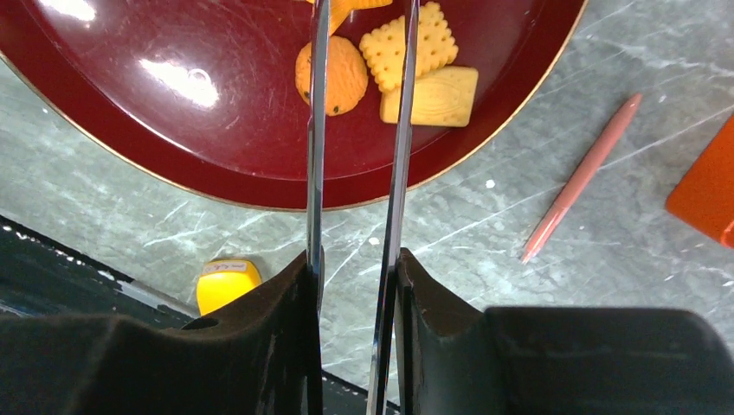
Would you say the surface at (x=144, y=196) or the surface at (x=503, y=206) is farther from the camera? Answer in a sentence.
The farther one is the surface at (x=503, y=206).

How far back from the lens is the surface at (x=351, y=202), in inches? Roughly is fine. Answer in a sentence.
That's 9 inches.

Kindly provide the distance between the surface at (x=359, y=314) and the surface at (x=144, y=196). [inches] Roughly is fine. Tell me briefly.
~7 inches

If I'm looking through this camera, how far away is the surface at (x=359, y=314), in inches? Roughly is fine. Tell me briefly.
Roughly 13 inches.

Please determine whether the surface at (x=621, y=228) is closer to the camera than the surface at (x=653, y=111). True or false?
false

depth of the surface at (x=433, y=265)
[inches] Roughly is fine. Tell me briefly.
12 inches, roughly.

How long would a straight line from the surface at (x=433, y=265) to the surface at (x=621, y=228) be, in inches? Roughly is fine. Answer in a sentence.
I'd say 6 inches.

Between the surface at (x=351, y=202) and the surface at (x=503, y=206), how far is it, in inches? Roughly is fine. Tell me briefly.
Straight line: 5 inches.

